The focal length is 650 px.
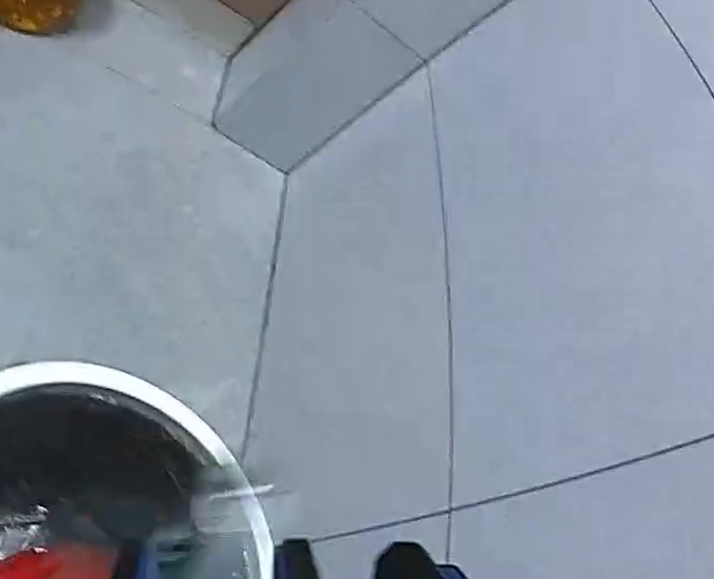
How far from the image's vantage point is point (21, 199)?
64.9 centimetres

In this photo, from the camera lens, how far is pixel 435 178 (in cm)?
69.0

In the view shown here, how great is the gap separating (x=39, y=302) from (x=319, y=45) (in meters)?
0.49

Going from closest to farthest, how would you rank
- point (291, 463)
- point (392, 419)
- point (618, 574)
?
point (618, 574), point (392, 419), point (291, 463)

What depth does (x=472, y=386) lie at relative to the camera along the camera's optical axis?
1.666ft

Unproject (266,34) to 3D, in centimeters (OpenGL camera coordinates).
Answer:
(-12.4, 40.5, -95.7)

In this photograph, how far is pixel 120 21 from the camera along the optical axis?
0.90m

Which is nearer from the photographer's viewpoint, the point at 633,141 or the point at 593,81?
the point at 633,141

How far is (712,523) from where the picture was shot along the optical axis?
309 millimetres

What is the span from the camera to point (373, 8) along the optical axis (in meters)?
0.77

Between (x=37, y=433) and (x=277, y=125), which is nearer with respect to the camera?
(x=37, y=433)

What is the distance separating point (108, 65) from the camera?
0.84m

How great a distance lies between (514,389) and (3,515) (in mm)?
395

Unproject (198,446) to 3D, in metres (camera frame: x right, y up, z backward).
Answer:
(-0.095, -0.094, -0.373)

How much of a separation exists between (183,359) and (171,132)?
346 millimetres

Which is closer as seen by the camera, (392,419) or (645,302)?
(645,302)

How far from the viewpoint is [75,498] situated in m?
0.41

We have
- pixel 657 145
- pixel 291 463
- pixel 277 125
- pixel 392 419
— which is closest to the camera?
pixel 657 145

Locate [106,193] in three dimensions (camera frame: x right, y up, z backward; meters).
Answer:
(-0.297, 0.123, -0.739)

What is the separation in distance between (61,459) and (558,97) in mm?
540

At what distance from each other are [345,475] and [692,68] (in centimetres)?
47.6

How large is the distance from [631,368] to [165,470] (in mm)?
314

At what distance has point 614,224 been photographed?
0.47 meters
